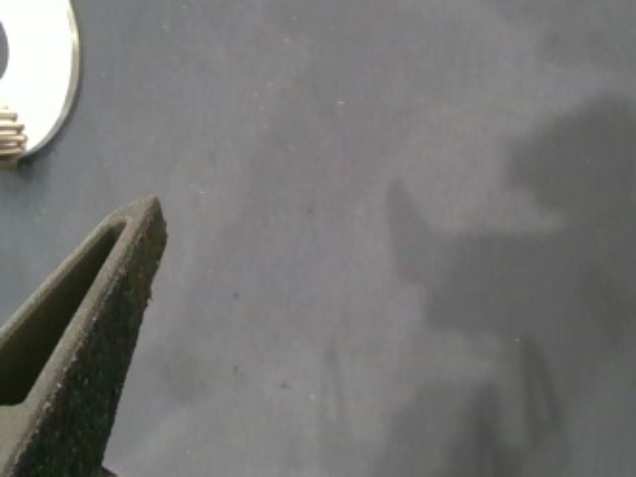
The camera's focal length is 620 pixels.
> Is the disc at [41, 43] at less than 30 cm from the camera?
No
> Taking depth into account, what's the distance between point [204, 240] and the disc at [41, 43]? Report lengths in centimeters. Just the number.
14.9
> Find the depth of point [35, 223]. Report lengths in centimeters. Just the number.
40.4
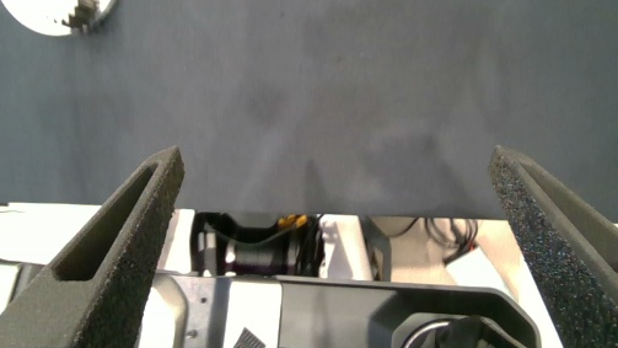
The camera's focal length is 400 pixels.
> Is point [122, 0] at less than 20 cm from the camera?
No
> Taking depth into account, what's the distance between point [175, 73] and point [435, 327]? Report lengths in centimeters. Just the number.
30.6
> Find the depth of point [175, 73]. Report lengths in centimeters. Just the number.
34.0
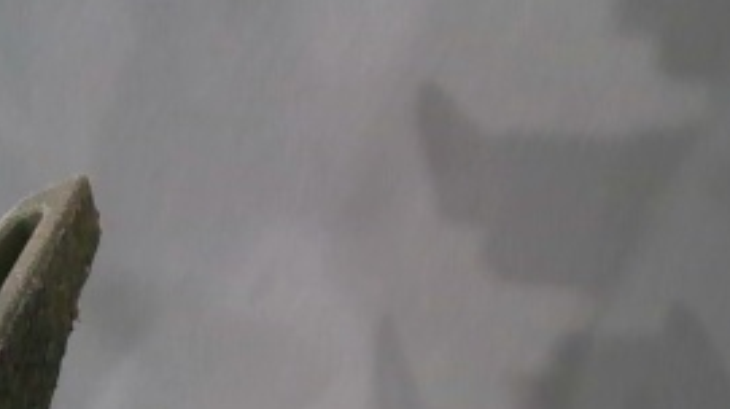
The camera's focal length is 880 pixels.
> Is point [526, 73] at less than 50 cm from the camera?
Yes
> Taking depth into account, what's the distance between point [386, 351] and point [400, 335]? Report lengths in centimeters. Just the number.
0.9
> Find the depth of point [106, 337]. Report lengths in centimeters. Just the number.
36.5
